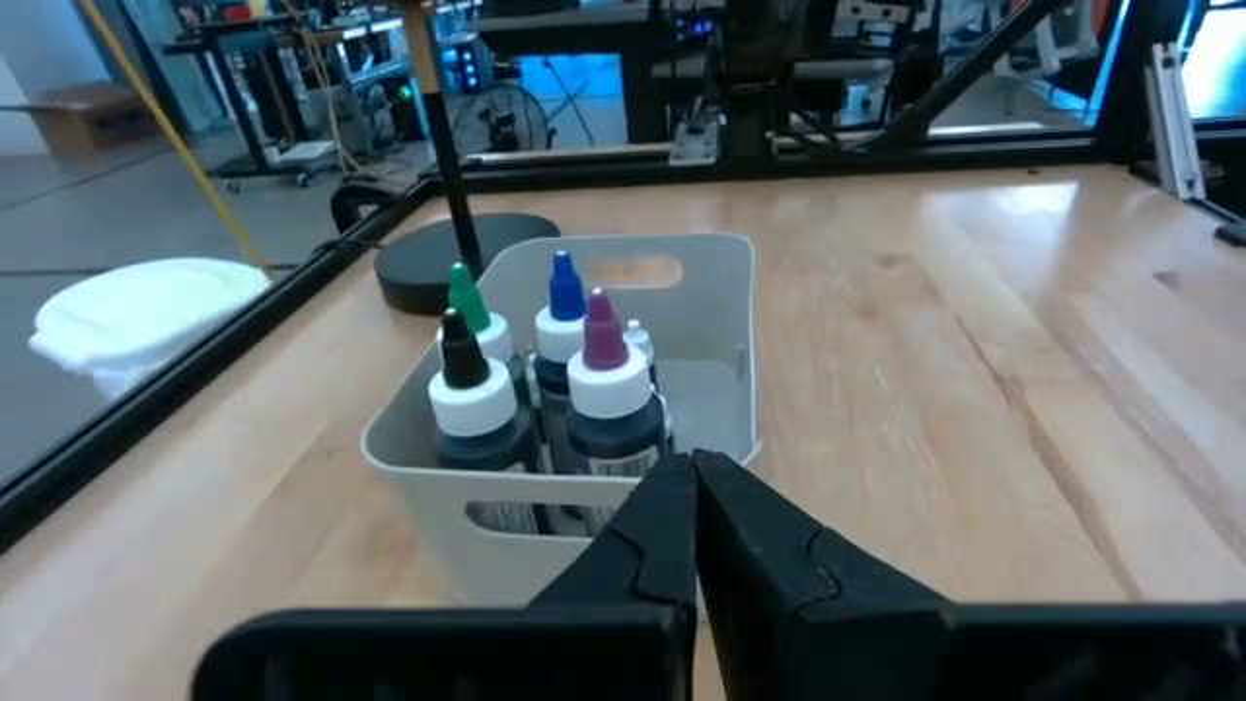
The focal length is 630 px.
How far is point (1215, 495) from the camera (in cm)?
26.5
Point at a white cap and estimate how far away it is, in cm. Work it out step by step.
Position in the image: (474, 411)
Edges: (432, 411), (513, 389)
Size in pixels = √((513 − 432)² + (411 − 389)²) = 84 px
Actual size ≈ 2.6 cm
Distance = focal length × actual size / size in pixels = 630 × 2.6 / 84 = 19.5 cm
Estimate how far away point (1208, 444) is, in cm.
28.9
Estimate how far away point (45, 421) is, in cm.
193.6
